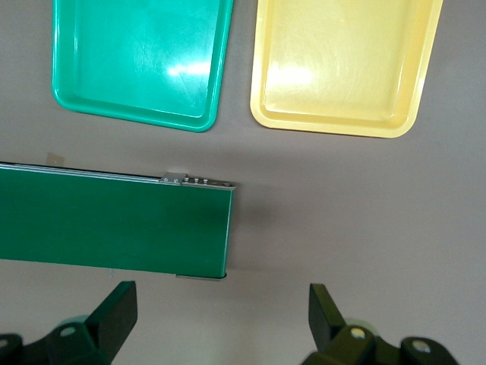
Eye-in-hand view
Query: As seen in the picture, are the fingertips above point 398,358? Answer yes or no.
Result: Yes
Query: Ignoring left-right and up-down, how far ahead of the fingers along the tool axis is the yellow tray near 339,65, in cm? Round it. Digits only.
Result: 33
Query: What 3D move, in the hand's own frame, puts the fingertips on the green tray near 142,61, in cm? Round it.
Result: 15 to the left, then 22 up, then 32 forward
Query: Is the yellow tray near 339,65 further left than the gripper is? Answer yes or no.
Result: No
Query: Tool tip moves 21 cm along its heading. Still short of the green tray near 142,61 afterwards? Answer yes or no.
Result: Yes
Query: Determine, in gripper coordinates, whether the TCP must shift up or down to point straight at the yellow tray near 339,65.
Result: up
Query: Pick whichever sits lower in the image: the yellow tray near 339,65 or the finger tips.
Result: The finger tips
